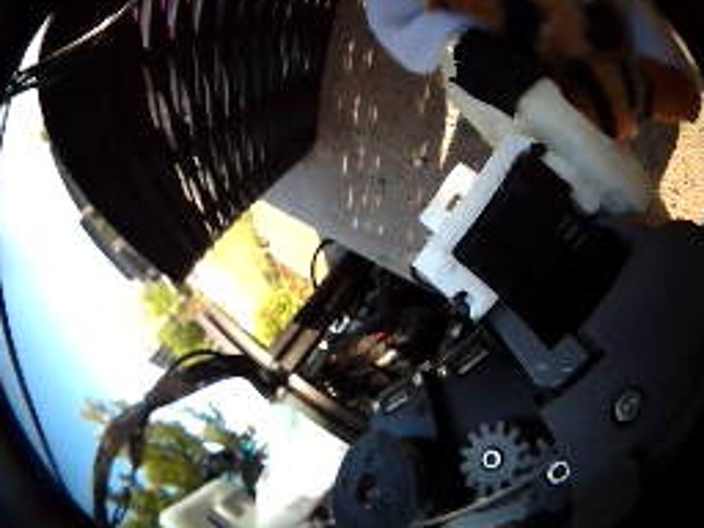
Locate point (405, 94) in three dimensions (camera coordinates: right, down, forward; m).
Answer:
(0.030, -0.095, 0.093)

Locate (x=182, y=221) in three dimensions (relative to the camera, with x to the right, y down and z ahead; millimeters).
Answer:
(-81, -18, 82)

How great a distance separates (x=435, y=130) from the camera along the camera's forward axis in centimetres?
10.0

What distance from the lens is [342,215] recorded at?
0.692 feet

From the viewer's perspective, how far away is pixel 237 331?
31.0 centimetres

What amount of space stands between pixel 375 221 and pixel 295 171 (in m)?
0.10

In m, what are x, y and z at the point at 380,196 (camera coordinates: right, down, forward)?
(0.023, -0.054, 0.163)

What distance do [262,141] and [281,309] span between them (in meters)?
2.17

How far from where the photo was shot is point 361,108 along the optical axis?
0.368ft

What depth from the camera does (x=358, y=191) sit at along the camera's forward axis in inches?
6.74

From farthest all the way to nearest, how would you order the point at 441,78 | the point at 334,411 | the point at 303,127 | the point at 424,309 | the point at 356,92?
the point at 424,309
the point at 334,411
the point at 303,127
the point at 356,92
the point at 441,78

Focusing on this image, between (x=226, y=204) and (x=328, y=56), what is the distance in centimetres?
11.2

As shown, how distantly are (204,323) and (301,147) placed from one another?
33.4 cm

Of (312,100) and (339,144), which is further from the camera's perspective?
(339,144)

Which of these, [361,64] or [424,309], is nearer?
[361,64]

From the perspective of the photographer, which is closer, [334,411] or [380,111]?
[380,111]

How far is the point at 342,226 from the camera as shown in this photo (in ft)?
0.74

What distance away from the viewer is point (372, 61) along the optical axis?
0.09 metres

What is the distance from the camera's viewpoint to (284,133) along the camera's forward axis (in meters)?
0.11

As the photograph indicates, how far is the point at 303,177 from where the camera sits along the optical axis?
0.20m

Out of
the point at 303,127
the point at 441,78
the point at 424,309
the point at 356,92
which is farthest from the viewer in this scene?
the point at 424,309

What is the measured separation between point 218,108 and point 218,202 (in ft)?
0.17

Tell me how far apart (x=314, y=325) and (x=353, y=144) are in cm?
23.3
